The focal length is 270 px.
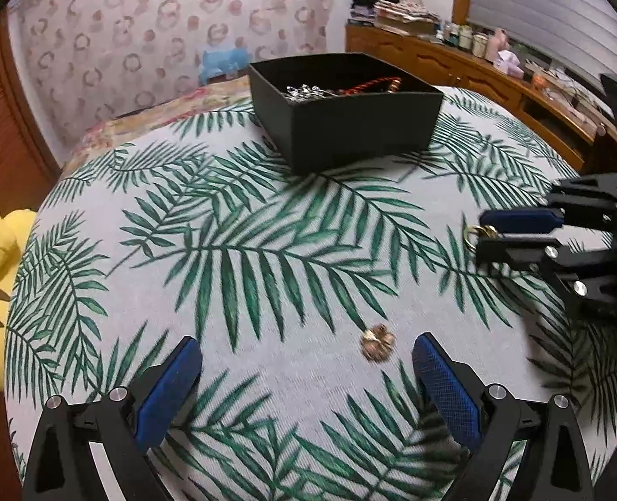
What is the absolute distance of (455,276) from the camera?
0.442 ft

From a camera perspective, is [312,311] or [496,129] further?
[496,129]

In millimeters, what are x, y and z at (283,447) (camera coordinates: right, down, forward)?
(-11, 82, 88)

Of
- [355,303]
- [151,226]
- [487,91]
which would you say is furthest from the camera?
[487,91]

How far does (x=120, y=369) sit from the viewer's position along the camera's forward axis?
4.07 inches

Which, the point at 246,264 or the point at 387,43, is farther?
the point at 387,43

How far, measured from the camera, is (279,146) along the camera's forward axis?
0.193 meters

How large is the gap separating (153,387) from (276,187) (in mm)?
142

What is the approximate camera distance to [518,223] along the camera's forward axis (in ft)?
0.433

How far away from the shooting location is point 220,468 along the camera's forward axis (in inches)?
3.17

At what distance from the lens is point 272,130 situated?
19.8 cm

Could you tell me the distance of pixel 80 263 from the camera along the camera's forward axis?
143mm

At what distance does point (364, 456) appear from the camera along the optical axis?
3.35 inches

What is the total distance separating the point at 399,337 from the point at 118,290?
16.1cm

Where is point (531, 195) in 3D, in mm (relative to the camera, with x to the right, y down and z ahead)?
(211, -55, 181)

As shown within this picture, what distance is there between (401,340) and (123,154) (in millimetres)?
306

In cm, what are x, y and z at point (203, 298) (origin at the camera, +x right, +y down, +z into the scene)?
(-5.4, 2.5, 12.9)

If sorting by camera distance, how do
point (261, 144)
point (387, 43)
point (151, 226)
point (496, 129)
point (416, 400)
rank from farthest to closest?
point (387, 43) > point (496, 129) > point (261, 144) > point (151, 226) > point (416, 400)

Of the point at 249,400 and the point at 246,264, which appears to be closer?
the point at 249,400

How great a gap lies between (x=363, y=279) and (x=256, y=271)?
0.185 ft

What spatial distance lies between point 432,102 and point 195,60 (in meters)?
1.965

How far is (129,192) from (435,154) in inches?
10.44

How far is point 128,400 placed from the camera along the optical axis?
60 millimetres
